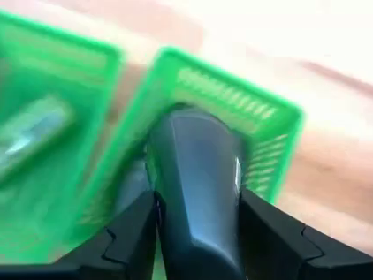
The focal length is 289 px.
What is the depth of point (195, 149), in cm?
10.3
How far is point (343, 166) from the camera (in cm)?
25.8
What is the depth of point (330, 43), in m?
0.284
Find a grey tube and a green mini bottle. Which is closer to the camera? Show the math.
Grey tube: pixel (197, 199), depth ≈ 8.6 cm
Green mini bottle: pixel (16, 140), depth ≈ 20.9 cm
Depths: 8.6 < 20.9
Answer: grey tube
